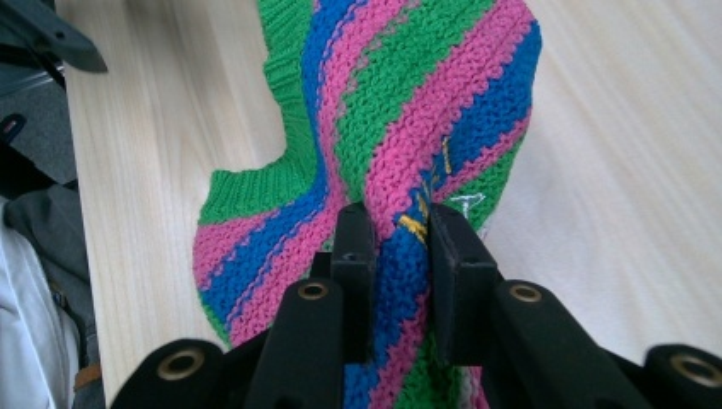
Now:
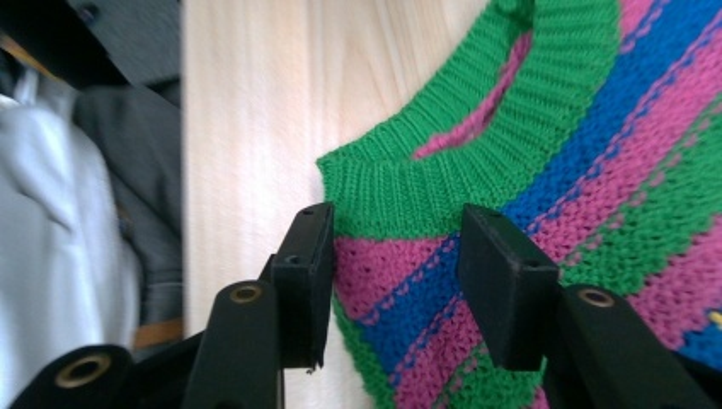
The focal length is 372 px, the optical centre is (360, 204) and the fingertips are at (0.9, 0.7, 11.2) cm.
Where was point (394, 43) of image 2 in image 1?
[209, 134]
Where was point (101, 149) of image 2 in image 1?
[31, 240]
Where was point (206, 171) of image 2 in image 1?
[100, 240]
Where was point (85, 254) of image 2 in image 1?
[26, 325]
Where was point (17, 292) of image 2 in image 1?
out of view
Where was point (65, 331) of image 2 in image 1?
[17, 386]
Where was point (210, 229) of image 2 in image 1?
[109, 286]
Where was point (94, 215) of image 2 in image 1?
[32, 294]
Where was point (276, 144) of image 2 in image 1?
[143, 214]
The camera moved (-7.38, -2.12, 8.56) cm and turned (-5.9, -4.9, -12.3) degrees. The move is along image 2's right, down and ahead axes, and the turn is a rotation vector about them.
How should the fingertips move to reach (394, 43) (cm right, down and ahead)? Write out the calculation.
In image 1: (209, 134)
Lens distortion: small
Corrected for the turn = (209, 134) rotated by (5.9, 4.9, 12.3) degrees = (263, 69)
Disparity in x = 263 - 394 = -131 px
Pixels from centre = 263 - 360 = -97 px
Depth = (focal length × move right - pixels from centre × move ahead) / disparity = (372 × (-7.38) - (-97) × 8.56) / (-131) = (-2745.36 - (-830.32)) / (-131) = -1915.04 / (-131) = 14.6 cm
Right of the camera = (x - centre x) × depth / focal length = (394 - 360) × 14.6 / 372 = 1.3 cm
Down from the camera = (y - centre y) × depth / focal length = (43 - 204) × 14.6 / 372 = -6.3 cm
From the fingertips = (right, down, depth) - fingertips = (1.3, -6.3, 14.6) - (0.9, 0.7, 11.2) = (0.4, -7.0, 3.4) cm
Between the fingers? no
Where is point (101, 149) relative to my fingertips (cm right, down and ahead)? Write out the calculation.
In image 1: (31, 240)
Lens distortion: small, but there's too little parallax to triangulate reliably
Estimated depth ≈ 25.0 cm
Right of the camera ≈ -17.6 cm
Down from the camera ≈ -3.7 cm
From the fingertips = (right, down, depth) - fingertips = (-17.6, -3.7, 25.0) - (0.9, 0.7, 11.2) = (-18.5, -4.4, 13.8) cm
Between the fingers? no
